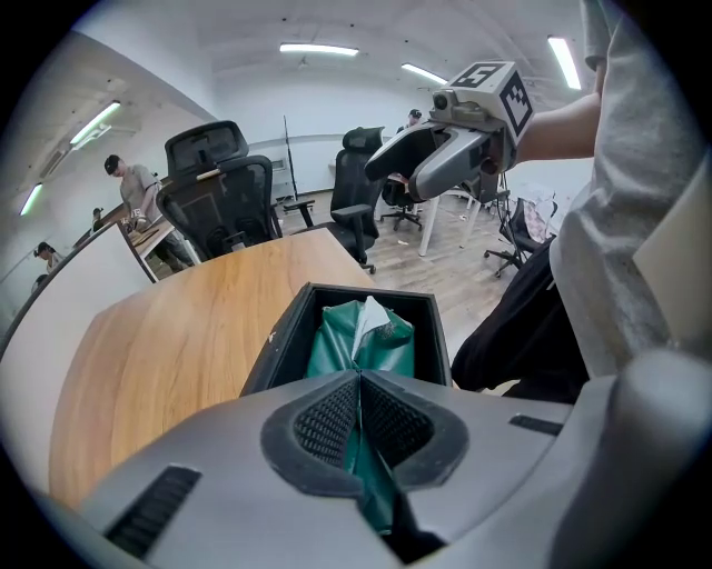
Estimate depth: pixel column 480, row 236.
About 224.5 centimeters from the camera.

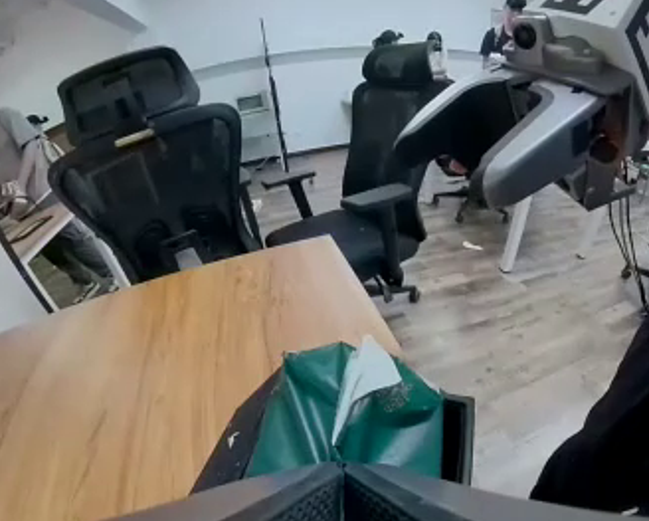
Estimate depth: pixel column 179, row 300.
About 44.6 centimeters from the camera.

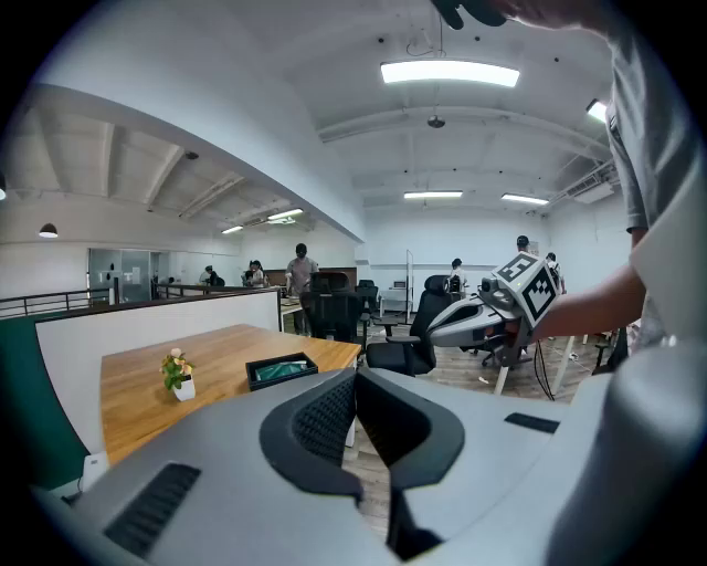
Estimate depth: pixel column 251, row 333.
About 100.2 centimeters from the camera.

